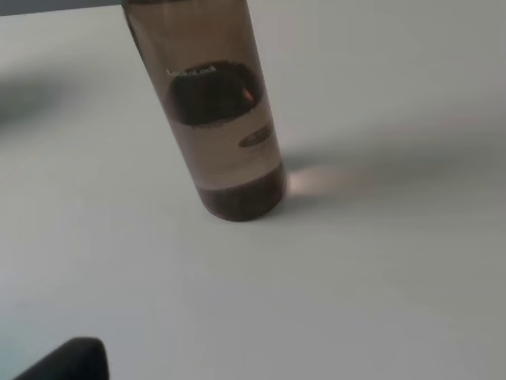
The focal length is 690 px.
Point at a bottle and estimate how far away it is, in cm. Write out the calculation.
Position in the image: (185, 4)
Endpoints: (147, 69), (255, 46)
Span in the image = √((255 − 147)² + (69 − 46)²) = 110 px
Real span ≈ 6.2 cm
Distance = focal length × real span ÷ span in the image = 690 × 6.2 ÷ 110 = 38.9 cm
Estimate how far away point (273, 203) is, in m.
0.48
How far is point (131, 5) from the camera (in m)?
0.36
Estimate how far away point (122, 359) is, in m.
0.42
